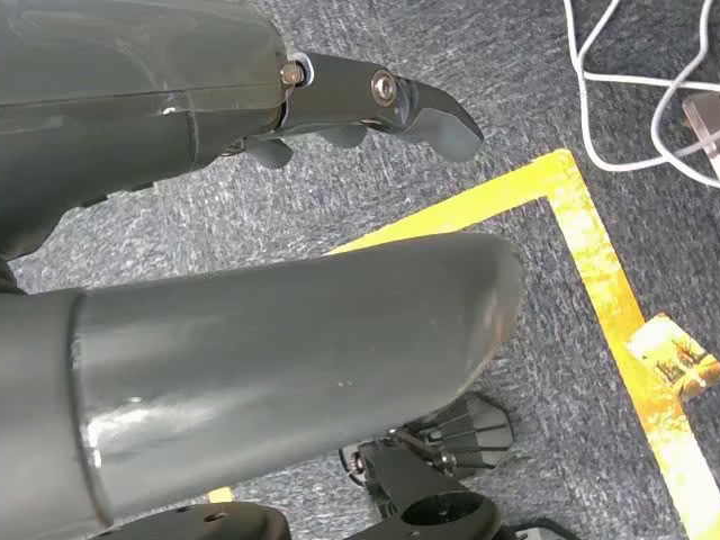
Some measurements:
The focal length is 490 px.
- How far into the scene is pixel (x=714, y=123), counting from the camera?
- It's 58.4 centimeters away.
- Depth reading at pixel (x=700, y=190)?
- I'd estimate 60.3 centimeters.
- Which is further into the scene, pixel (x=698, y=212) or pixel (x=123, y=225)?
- Pixel (x=123, y=225) lies farther out.
